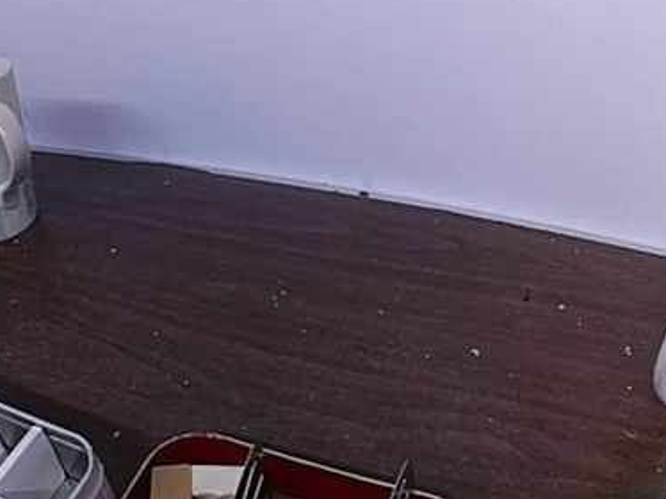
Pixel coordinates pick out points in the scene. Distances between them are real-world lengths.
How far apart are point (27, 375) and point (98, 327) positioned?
5.9 centimetres

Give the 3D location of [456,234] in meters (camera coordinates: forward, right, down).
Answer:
(0.485, 0.100, -0.013)

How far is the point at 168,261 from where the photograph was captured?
44.3cm

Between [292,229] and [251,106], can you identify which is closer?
[292,229]

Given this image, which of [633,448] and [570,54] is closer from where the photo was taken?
[633,448]

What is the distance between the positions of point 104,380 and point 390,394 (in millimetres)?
174

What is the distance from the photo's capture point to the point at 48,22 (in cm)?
54.2

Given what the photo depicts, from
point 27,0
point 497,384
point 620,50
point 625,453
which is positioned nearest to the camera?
point 625,453

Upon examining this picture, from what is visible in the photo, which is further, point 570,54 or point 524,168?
point 524,168

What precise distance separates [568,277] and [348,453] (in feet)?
0.776

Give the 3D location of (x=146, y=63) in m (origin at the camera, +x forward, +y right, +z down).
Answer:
(0.544, -0.176, -0.180)

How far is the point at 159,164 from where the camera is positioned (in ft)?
1.853

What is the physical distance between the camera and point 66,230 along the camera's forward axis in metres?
0.474

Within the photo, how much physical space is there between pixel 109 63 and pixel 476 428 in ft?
1.550

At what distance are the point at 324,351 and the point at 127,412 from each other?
12.6 cm

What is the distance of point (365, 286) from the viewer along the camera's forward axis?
0.427 metres

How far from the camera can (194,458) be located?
289 mm

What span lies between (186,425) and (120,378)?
58 mm

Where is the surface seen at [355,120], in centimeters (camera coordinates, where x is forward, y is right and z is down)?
(52.5, 2.0, -11.4)

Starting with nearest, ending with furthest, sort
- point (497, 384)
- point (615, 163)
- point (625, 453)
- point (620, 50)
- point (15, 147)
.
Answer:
point (625, 453) → point (497, 384) → point (15, 147) → point (620, 50) → point (615, 163)

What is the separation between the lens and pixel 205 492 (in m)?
0.266

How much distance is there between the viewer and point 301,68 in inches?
20.07

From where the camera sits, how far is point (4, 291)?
408mm
